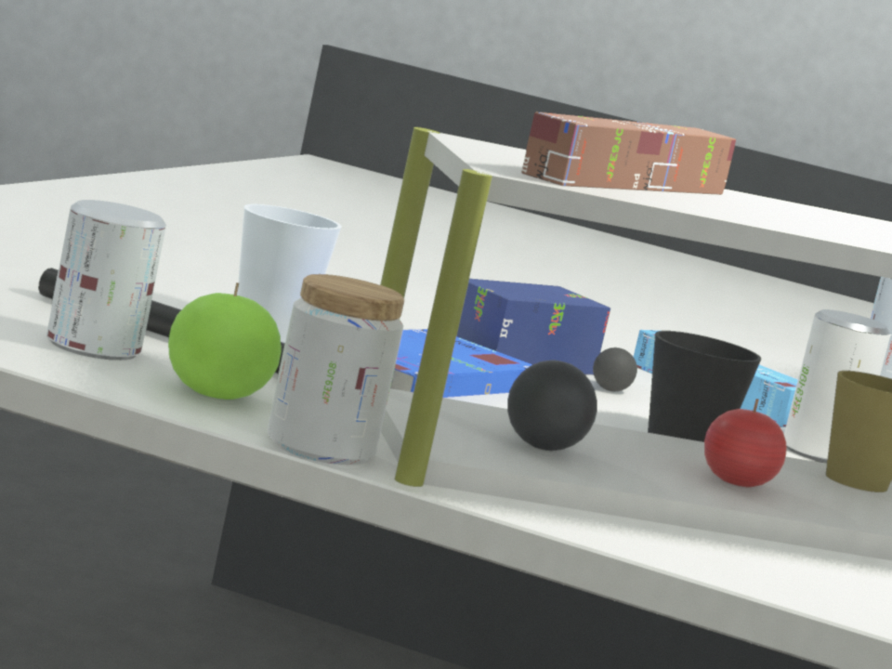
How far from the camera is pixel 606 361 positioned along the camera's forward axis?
2.02 m

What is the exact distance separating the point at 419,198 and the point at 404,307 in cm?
49.6

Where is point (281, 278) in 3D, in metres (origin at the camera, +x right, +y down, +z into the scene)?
(-0.138, -0.047, 1.899)

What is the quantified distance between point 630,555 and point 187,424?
0.33 meters

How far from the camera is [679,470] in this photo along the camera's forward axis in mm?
1711

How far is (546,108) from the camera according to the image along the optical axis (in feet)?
10.12

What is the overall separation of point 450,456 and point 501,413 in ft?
0.57

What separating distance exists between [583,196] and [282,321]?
0.43 m

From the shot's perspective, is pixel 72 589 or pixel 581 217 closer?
pixel 581 217

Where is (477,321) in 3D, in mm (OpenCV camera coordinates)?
(28, -11, 2035)

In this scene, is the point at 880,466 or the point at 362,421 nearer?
the point at 362,421

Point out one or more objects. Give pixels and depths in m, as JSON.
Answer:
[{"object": "ball", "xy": [615, 369], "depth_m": 2.014}, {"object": "can", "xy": [106, 280], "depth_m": 1.718}]

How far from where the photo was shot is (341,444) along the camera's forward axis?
157.3 cm

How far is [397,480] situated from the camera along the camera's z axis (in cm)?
157.1

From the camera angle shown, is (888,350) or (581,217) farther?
(888,350)

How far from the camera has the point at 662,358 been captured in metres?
1.86

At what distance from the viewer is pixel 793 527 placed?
1637 mm

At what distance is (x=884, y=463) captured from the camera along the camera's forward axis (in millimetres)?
1776
